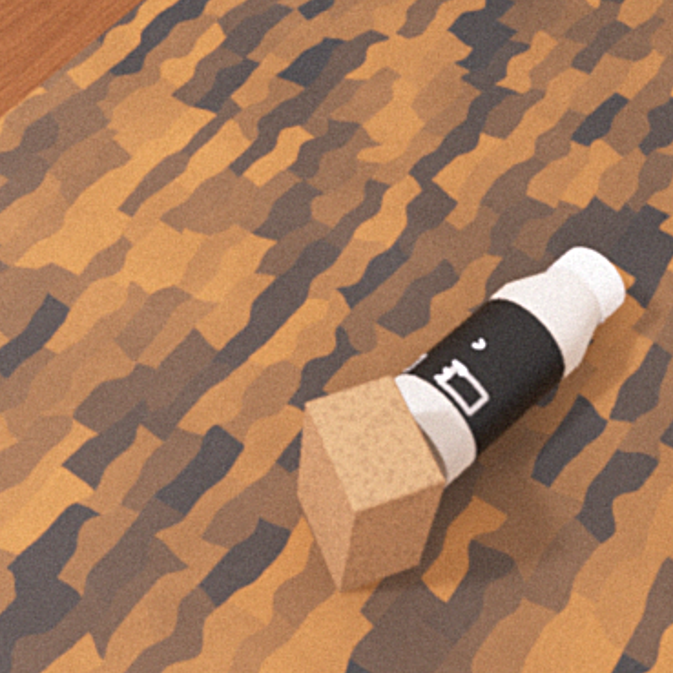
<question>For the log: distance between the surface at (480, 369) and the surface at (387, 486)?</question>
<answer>about 80 millimetres</answer>
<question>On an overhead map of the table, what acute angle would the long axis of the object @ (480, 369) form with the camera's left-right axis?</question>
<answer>about 45 deg</answer>
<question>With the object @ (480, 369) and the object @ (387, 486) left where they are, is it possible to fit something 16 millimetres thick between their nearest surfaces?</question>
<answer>no</answer>
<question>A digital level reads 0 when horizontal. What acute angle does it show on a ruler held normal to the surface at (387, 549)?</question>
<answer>about 0 deg</answer>
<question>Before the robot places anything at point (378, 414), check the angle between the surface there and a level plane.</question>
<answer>about 0 deg</answer>
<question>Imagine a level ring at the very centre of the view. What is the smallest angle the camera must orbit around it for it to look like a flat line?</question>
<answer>about 58 deg</answer>
